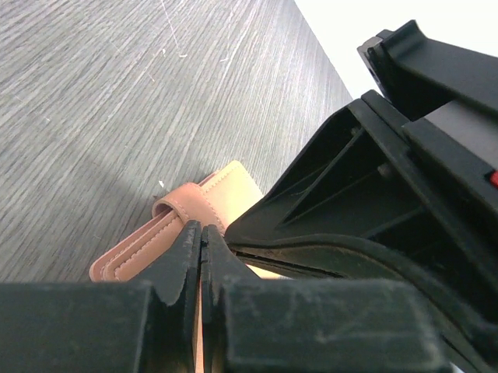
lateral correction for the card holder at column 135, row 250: 2.5 centimeters left
